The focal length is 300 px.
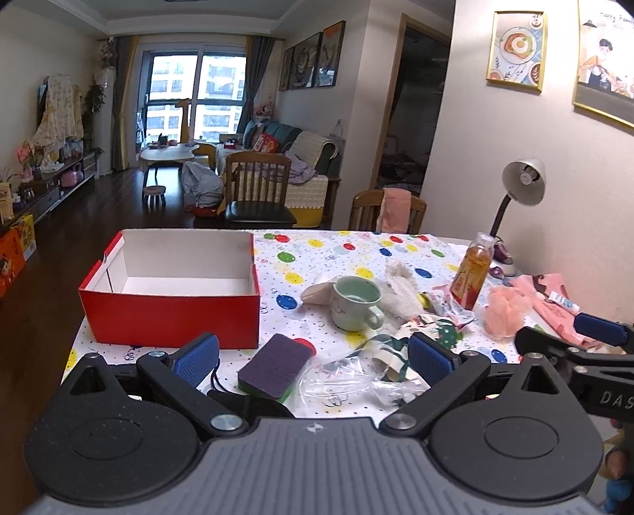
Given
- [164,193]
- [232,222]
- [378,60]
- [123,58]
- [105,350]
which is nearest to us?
[105,350]

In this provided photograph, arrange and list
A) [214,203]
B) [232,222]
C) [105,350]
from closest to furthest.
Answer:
[105,350], [232,222], [214,203]

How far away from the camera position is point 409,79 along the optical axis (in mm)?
3430

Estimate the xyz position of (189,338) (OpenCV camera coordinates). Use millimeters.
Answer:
(-185, 112, 402)

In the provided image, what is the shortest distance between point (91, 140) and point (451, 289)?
480.8 centimetres

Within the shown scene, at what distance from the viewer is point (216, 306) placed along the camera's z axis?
38.1cm

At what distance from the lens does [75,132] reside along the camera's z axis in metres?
2.648

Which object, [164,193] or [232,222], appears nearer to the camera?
[232,222]

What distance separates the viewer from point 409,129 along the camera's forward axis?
389.8 cm

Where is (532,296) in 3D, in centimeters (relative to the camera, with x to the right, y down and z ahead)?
(64.7, 10.1, 70.8)

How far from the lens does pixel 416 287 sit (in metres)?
0.654

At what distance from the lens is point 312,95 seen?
111.98 inches

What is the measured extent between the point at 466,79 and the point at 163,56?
15.879 ft

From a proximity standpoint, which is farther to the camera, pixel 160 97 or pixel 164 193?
pixel 160 97

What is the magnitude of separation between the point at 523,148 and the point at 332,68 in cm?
210.1

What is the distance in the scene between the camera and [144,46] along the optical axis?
10.545 ft

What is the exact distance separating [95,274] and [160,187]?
2.937 m

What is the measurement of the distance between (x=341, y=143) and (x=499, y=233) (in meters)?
1.607

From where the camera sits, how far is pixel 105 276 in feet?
1.354

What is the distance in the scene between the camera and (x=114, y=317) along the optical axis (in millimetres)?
354

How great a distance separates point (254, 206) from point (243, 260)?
4.587 feet

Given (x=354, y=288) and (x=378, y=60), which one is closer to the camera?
(x=354, y=288)

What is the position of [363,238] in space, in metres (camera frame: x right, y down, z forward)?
(0.146, -0.075, 0.892)
